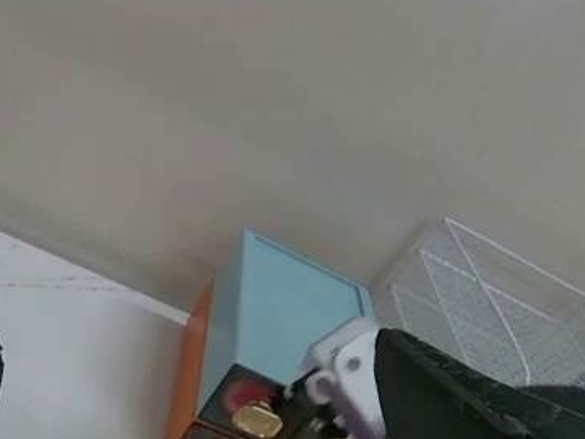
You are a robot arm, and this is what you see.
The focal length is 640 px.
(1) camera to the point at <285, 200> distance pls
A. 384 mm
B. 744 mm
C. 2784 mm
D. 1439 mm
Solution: B
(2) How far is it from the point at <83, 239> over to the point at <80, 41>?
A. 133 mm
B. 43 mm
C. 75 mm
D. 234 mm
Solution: D
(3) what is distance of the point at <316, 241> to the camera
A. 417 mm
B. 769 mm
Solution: B
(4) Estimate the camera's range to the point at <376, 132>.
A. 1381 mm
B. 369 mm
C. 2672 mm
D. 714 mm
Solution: D
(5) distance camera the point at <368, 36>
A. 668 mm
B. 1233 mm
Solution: A
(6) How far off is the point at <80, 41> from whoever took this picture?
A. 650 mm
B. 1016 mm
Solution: A
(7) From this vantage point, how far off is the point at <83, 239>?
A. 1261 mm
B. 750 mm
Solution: B
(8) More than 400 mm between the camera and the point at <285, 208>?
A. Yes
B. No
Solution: A
